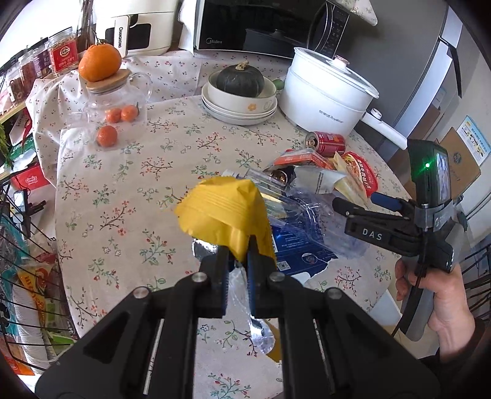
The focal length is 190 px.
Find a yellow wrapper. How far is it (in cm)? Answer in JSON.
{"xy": [224, 211], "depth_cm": 11.2}
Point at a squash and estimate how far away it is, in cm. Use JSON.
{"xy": [241, 79], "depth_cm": 32.4}
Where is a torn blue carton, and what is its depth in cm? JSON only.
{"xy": [297, 255], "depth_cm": 23.9}
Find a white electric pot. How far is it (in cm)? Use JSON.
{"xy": [322, 96], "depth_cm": 33.1}
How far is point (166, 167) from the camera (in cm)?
29.2
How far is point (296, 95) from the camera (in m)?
0.375
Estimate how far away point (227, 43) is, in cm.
35.8
